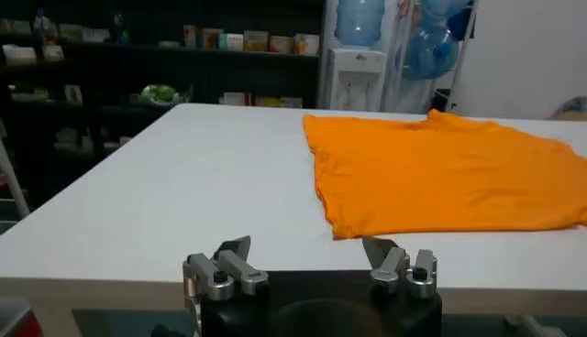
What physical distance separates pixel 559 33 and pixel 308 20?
64.84 inches

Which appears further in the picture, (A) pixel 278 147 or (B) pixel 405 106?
(B) pixel 405 106

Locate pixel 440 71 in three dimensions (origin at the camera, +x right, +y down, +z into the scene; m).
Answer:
(0.813, -0.560, 1.684)

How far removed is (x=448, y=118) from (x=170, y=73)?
1839mm

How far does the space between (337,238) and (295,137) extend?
314 millimetres

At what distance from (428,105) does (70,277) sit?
2.28 m

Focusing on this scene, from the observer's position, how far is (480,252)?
0.31 metres

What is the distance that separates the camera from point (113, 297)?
26.0 centimetres

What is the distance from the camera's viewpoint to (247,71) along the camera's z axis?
2.02 m

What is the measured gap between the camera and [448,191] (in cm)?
42.2

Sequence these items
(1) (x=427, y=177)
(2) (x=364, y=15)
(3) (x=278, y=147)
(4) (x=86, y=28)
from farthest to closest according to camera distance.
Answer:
(4) (x=86, y=28) > (2) (x=364, y=15) > (3) (x=278, y=147) > (1) (x=427, y=177)

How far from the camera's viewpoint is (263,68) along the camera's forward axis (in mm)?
2014

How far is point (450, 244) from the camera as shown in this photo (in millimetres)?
323

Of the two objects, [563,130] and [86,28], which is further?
[86,28]

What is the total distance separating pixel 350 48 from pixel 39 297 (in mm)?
1779

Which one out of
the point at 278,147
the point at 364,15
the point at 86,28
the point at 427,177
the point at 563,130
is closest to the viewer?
the point at 427,177

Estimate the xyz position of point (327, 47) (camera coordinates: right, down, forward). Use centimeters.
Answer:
(19.8, -77.7, 188.0)

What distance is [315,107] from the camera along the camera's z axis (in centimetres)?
204.3

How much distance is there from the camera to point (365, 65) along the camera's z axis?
5.479 ft

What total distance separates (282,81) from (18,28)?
1589 mm

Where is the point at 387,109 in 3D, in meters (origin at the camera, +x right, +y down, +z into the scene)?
(0.655, -0.445, 2.161)

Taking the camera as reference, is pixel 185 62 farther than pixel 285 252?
Yes

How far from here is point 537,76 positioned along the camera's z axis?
208.1cm
